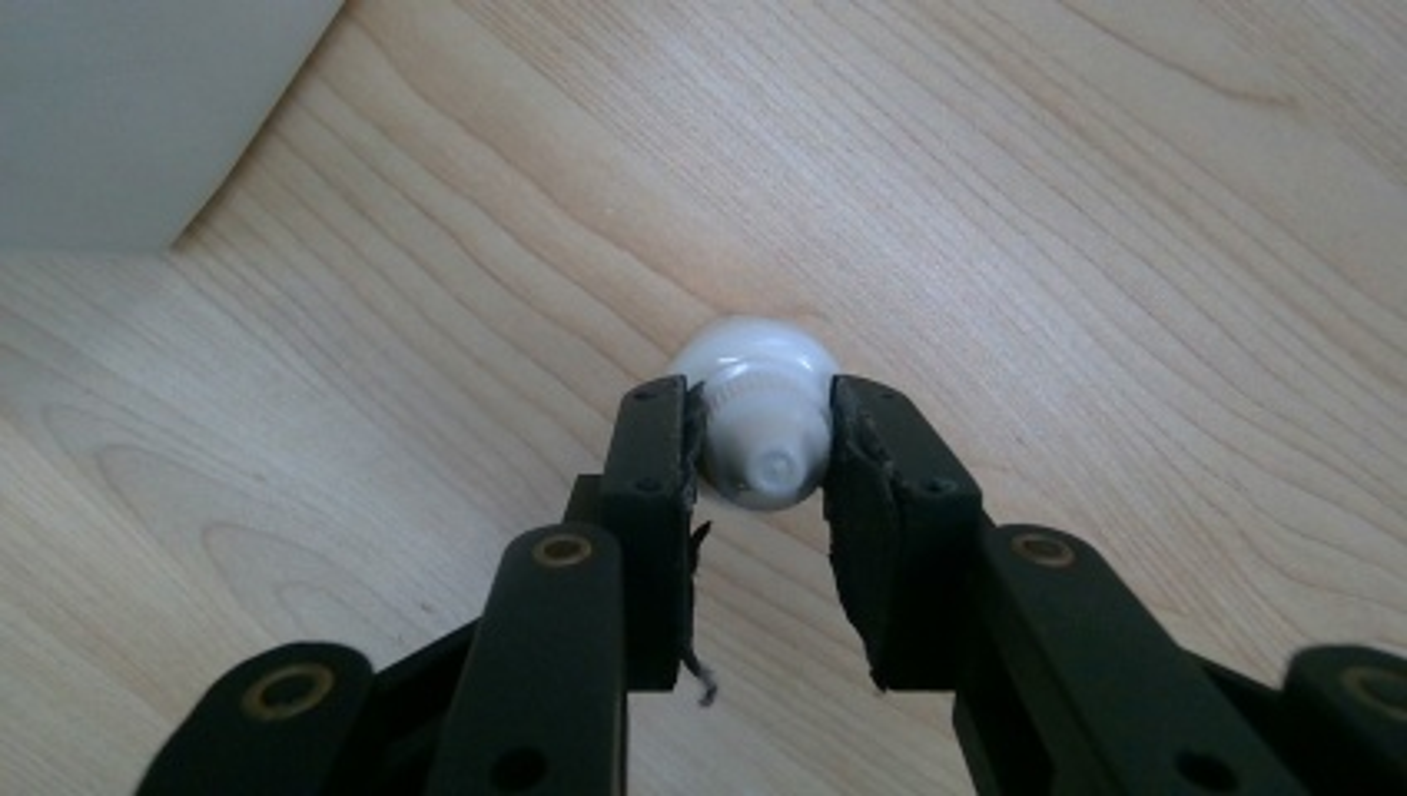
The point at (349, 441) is 0 mm above the tabletop.
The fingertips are 48 mm off the tabletop.
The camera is 158 mm above the tabletop.
